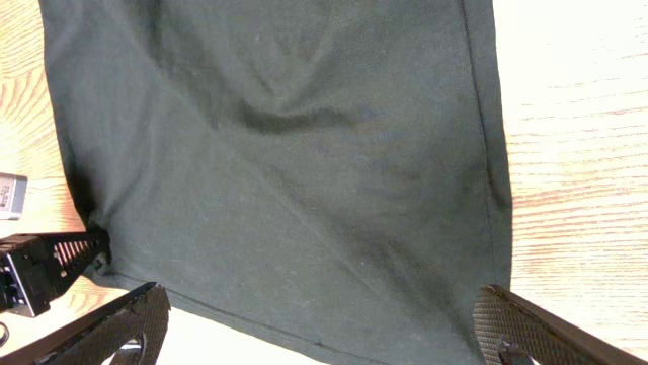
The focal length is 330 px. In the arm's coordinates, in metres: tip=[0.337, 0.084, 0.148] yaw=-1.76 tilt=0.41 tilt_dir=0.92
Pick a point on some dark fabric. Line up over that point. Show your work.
Dark fabric: pixel (279, 126)
Where the gripper would land: (402, 179)
Offset right in the image ~ -0.099 m
Offset up in the image ~ 0.034 m
Image right, in the arm's axes = (cos(yaw), sin(yaw)) = (cos(-1.76), sin(-1.76)) = (-0.188, -0.982)
Image up, in the arm's axes = (-sin(yaw), cos(yaw)) = (0.982, -0.188)
Move = offset right * image right + offset up * image up = -0.099 * (-0.188, -0.982) + 0.034 * (0.982, -0.188) = (0.052, 0.091) m
New position = tip + move = (0.337, 0.084) + (0.052, 0.091) = (0.389, 0.175) m
Distance to move = sqrt(0.052**2 + 0.091**2) = 0.105 m
Lined up already (within 0.02 m)? 0.105 >= 0.02, so no
